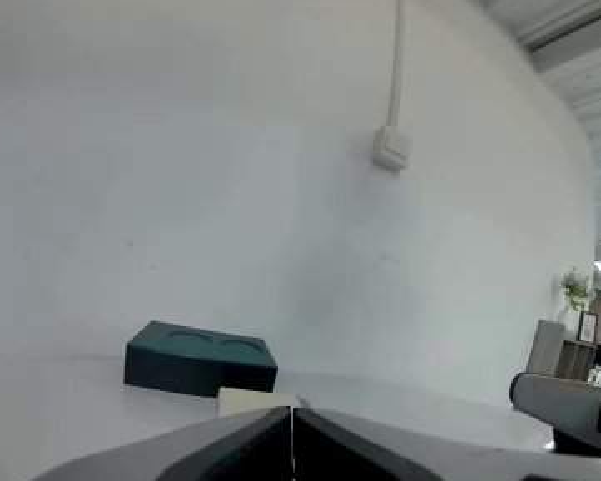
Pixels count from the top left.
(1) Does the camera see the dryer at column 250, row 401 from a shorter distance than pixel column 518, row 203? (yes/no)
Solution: yes
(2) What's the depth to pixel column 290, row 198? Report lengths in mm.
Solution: 547 mm
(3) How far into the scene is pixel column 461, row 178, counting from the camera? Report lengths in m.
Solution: 0.719 m
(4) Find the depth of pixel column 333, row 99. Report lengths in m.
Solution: 0.597 m
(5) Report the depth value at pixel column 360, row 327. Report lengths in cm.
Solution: 58.0 cm
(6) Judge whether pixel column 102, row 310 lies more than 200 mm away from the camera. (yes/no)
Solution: yes
